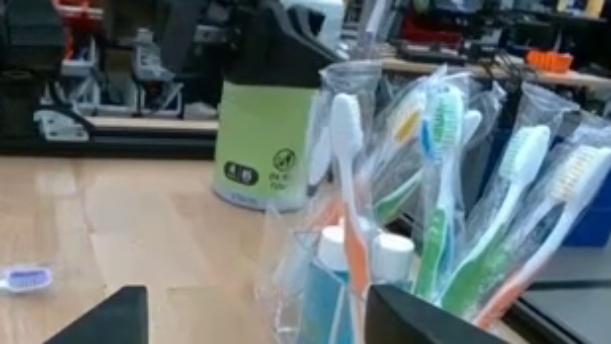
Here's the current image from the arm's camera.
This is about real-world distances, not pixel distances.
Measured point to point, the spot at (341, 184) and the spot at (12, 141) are 49.5cm apart.
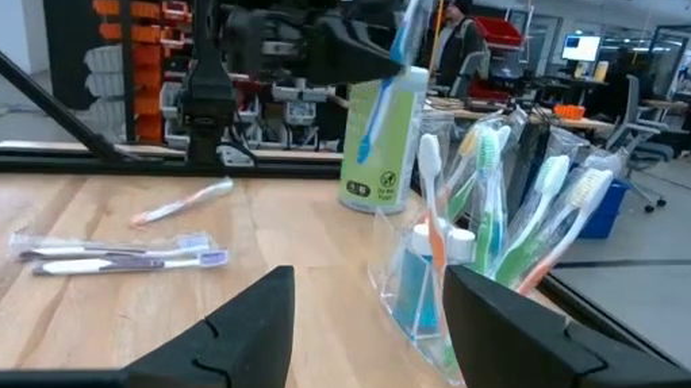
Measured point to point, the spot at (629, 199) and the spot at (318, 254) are 423.3cm apart.
